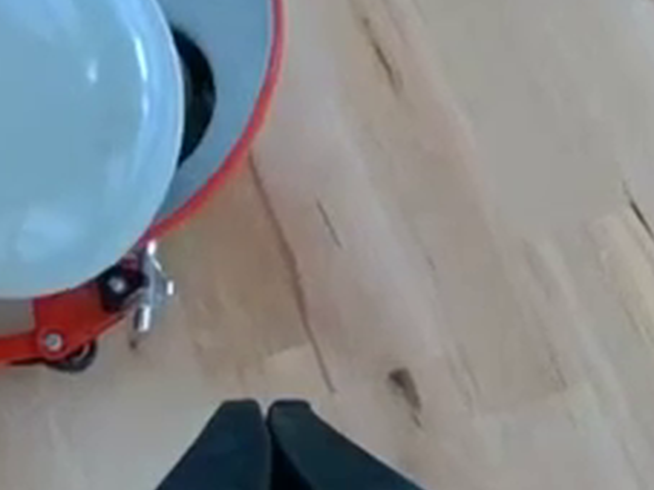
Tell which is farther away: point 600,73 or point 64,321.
Point 600,73 is the more distant one.
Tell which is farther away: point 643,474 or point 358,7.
Point 358,7 is the more distant one.
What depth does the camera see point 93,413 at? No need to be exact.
It's 35 cm away.
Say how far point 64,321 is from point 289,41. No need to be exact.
My estimate is 15 cm.
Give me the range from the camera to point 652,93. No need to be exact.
The camera is 38 cm from point 652,93.
